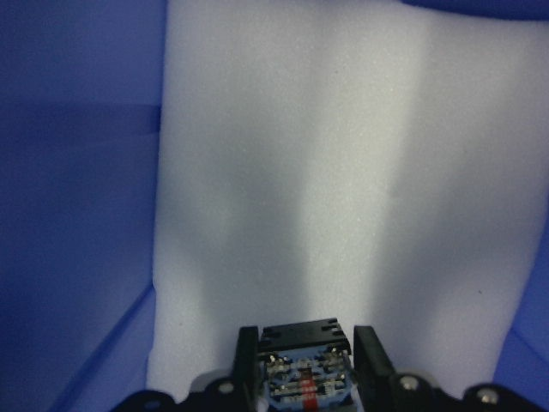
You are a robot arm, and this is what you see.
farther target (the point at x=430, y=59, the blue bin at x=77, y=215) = the point at x=430, y=59
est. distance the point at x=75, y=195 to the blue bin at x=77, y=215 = 0.7 centimetres
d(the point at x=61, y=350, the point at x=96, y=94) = 7.6 centimetres
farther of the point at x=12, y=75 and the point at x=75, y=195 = the point at x=75, y=195
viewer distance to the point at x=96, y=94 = 11.7 centimetres
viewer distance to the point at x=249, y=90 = 16.8 centimetres
